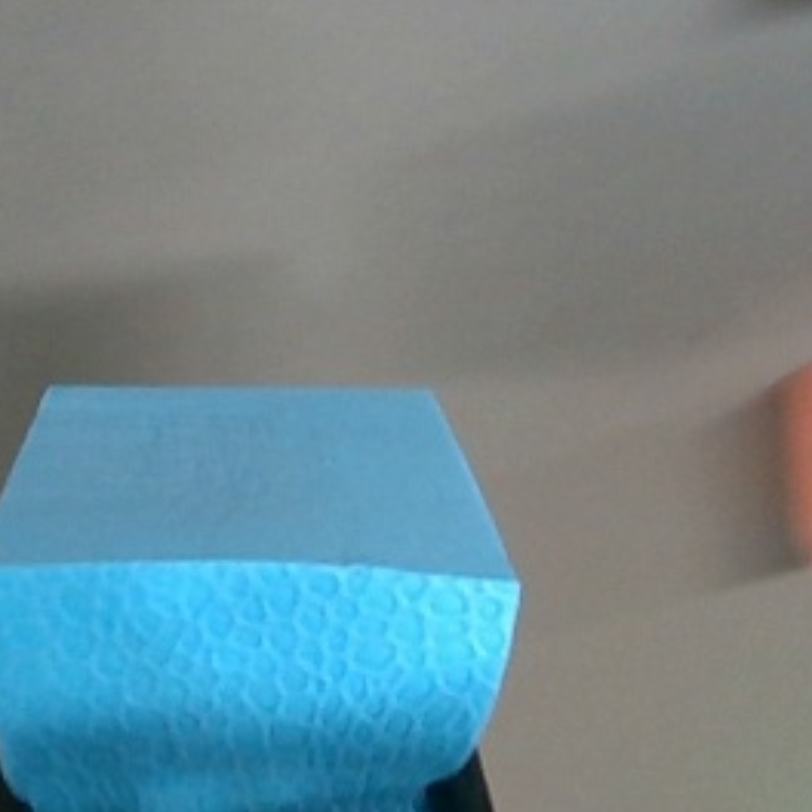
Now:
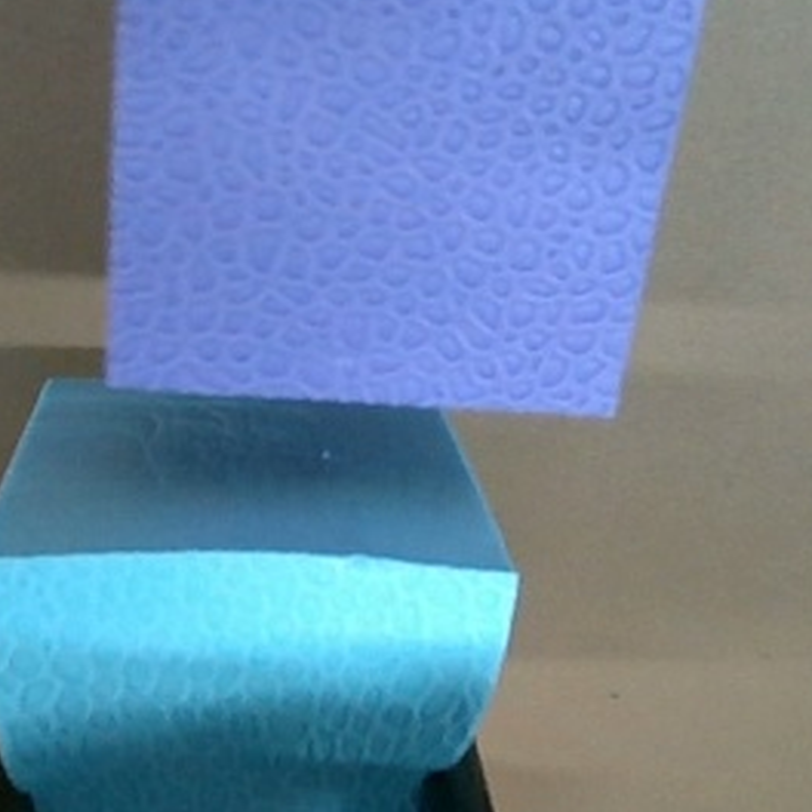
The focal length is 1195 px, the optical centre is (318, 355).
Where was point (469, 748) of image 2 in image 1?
on the gripper
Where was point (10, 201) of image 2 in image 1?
out of view
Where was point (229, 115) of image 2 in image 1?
out of view
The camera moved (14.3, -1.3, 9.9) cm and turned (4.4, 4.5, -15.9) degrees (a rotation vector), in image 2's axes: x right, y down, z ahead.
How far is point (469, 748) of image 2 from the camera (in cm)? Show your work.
Match in image 1: it moves with the camera, so can't triangulate
Estimated depth ≈ 14.8 cm
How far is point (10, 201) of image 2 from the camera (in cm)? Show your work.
Match in image 1: out of view, so can't triangulate
Estimated depth ≈ 18.8 cm
